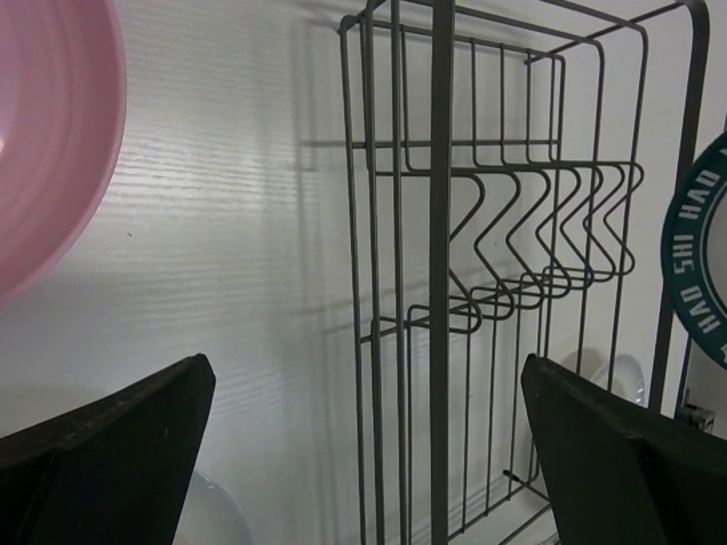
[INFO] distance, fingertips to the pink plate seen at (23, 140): 16 cm
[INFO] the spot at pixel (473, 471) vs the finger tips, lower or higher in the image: lower
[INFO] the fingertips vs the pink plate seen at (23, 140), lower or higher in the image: lower
